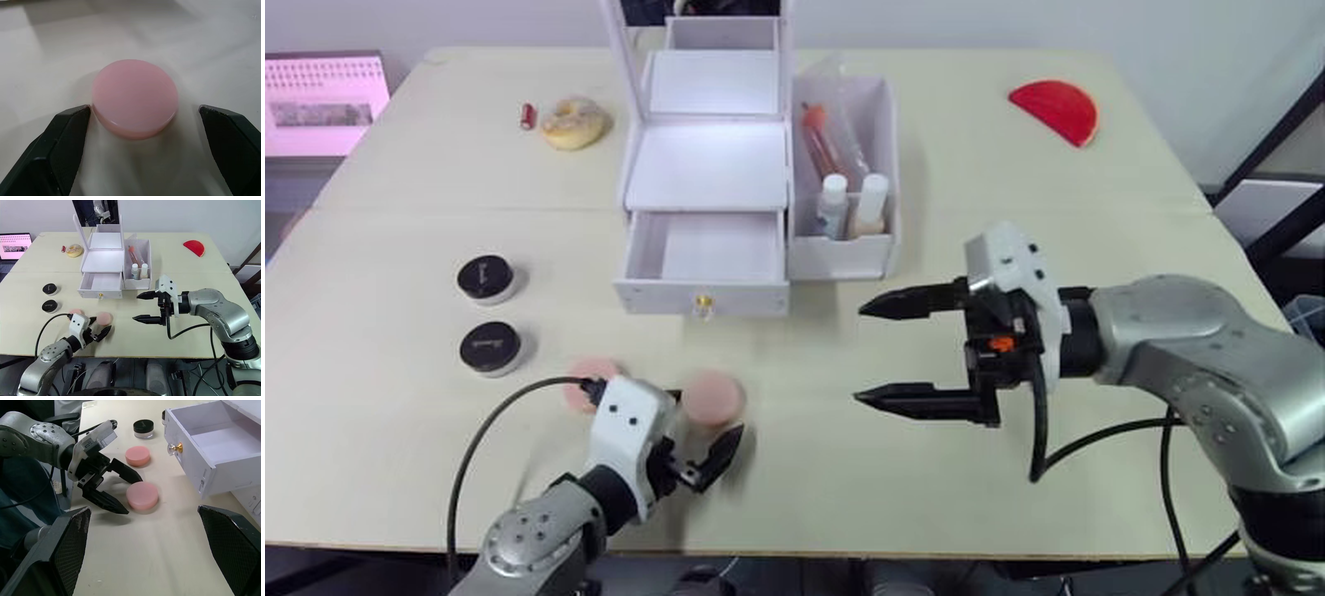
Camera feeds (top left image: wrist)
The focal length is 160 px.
Operator: For a 7.8 cm opening, is the pink sponge at (135, 96) narrow enough? Return JSON.
Robot: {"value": true}
Operator: Give me the depth of the pink sponge at (135, 96). Report lengths in centimeters. No need to be exact. Return JSON.
Robot: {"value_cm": 9}
